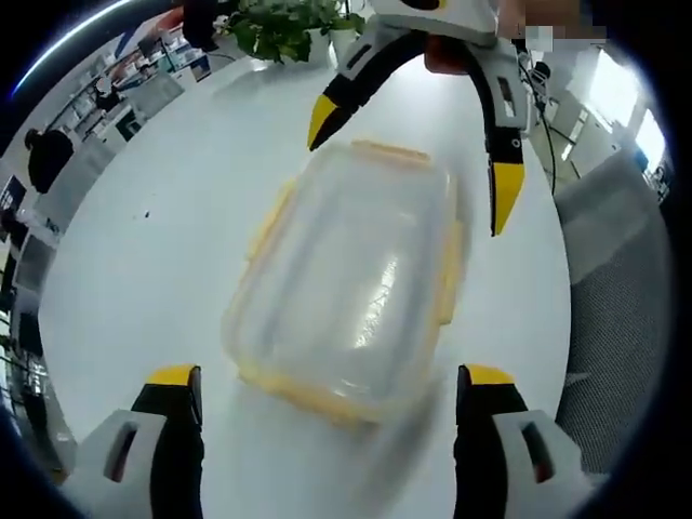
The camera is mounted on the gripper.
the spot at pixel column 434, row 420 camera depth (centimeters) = 13.7
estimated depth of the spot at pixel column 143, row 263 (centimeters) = 22.8
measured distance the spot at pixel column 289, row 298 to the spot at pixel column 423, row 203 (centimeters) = 16.4
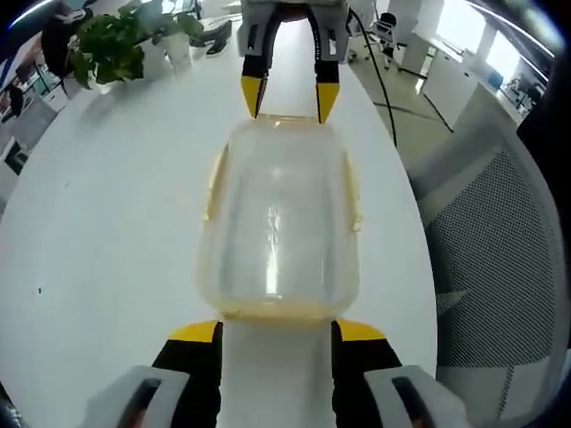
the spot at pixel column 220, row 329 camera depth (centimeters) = 9.7
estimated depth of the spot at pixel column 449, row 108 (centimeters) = 170.2
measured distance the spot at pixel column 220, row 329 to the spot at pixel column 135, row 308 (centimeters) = 15.7
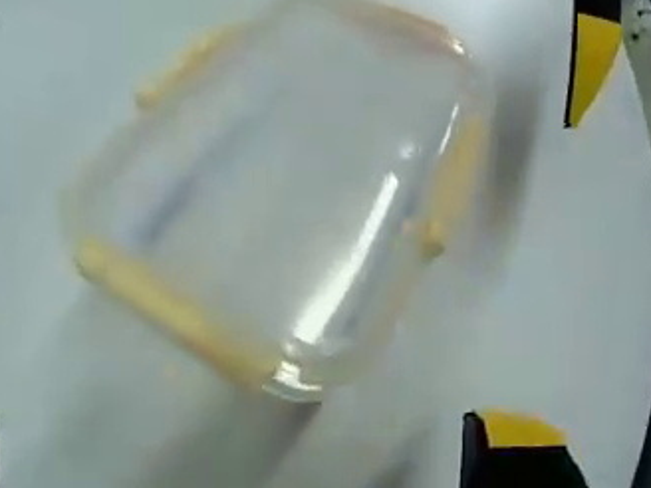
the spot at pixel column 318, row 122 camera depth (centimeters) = 23.6
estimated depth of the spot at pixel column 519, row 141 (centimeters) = 25.7
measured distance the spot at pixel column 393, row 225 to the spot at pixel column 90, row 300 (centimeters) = 15.1
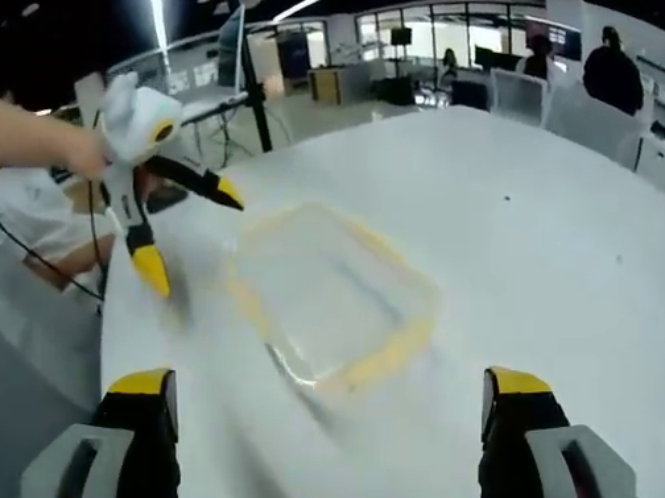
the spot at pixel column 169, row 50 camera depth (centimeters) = 366.4
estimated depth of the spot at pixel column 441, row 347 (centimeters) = 21.6
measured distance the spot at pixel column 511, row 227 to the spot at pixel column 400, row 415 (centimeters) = 28.9
